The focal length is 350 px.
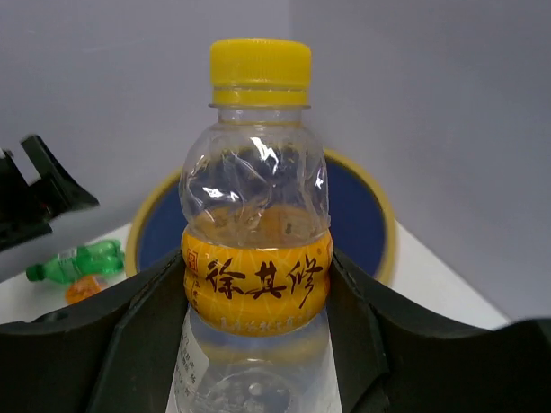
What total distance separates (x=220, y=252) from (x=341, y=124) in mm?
629

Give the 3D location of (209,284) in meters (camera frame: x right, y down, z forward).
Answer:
(-0.020, 0.024, 0.107)

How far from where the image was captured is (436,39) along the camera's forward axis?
0.44m

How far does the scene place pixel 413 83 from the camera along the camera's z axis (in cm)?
49.7

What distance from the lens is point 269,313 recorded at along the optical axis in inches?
4.20

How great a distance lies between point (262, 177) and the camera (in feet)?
0.34

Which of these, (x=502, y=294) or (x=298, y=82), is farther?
(x=502, y=294)

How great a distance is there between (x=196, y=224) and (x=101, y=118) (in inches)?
22.74

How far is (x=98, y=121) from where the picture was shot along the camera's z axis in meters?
0.60

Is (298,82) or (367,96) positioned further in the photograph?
(367,96)

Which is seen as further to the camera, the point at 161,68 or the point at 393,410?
the point at 161,68

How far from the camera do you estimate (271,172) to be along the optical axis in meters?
0.10

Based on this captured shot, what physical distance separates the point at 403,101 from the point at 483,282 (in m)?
0.30

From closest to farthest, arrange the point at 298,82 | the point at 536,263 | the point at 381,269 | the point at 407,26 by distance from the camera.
1. the point at 298,82
2. the point at 381,269
3. the point at 536,263
4. the point at 407,26

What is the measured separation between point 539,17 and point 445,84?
0.12 m

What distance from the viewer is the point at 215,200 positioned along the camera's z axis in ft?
0.35

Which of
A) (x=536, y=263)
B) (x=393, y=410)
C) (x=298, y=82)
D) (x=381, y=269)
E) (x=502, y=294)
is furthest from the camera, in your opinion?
(x=502, y=294)

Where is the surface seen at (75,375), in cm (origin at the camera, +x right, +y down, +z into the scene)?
(-3.4, 2.9, 5.9)

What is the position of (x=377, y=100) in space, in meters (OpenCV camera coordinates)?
(0.165, -0.173, 0.576)

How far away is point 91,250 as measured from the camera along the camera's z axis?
60.2 centimetres

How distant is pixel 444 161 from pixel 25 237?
0.56 meters

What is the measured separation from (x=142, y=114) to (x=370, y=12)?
1.348 ft

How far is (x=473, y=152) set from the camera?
1.494 feet
